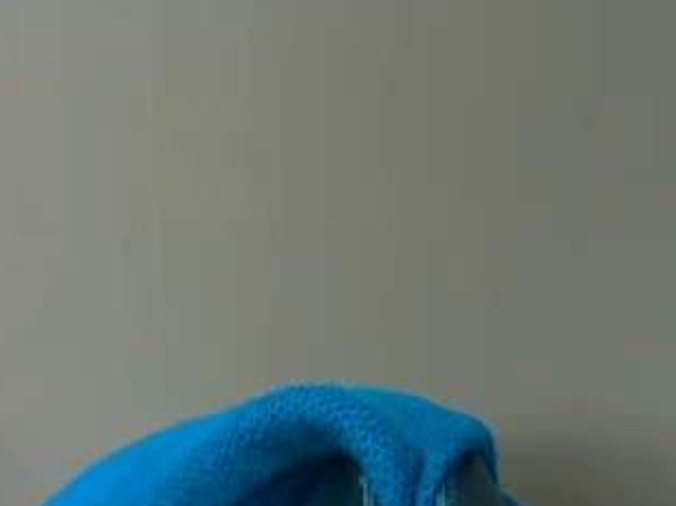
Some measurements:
### What is the distance between point x=509, y=168 and point x=474, y=284, measured point to point? Answer in centimetres. Format: JSON
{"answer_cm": 8.3}

### Give me the range from the camera to point x=474, y=284. Answer in centimetres. Format: JSON
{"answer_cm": 44.5}

### In the actual world, point x=399, y=265 is how far from point x=234, y=106? Answer in centimetres. Format: JSON
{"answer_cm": 13.7}

### Say the depth of point x=34, y=353. Answer in centimetres. Format: JSON
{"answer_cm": 51.0}

### i need the depth for point x=298, y=333
Answer in centimetres. Format: JSON
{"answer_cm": 47.8}

### how far away is point x=234, y=106 from the camera in this shot
Answer in centimetres. Format: JSON
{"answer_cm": 39.7}

### How far is point x=509, y=168 from where the picture was taken? Answer in centimetres. Format: JSON
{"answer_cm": 39.9}

